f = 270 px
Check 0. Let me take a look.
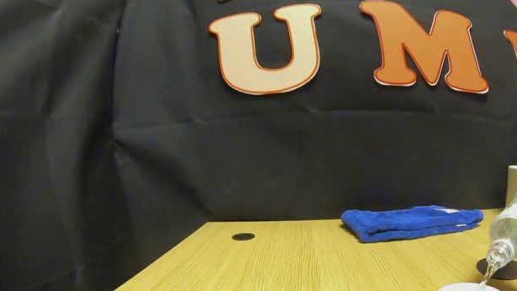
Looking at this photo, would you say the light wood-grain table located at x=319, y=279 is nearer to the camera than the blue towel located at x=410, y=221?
Yes

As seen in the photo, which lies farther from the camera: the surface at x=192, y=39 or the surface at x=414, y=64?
surface at x=192, y=39

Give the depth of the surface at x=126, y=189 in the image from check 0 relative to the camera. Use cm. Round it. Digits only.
67

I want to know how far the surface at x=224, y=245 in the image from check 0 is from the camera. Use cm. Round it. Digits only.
54

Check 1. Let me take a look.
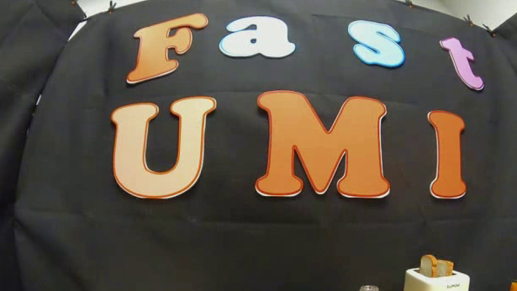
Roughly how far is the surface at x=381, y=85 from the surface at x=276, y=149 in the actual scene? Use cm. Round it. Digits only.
39

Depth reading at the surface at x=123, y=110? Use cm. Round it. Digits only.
72

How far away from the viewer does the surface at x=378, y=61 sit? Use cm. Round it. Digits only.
75

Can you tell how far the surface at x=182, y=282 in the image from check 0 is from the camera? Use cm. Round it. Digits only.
35

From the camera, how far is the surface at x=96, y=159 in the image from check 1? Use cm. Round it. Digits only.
68

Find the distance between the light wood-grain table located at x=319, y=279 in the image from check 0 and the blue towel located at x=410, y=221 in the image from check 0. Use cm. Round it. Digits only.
30

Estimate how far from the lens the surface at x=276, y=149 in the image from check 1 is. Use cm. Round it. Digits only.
67

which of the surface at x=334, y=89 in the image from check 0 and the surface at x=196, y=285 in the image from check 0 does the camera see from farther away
surface at x=334, y=89 in the image from check 0

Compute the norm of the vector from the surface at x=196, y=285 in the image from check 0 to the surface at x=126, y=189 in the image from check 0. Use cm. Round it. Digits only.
44

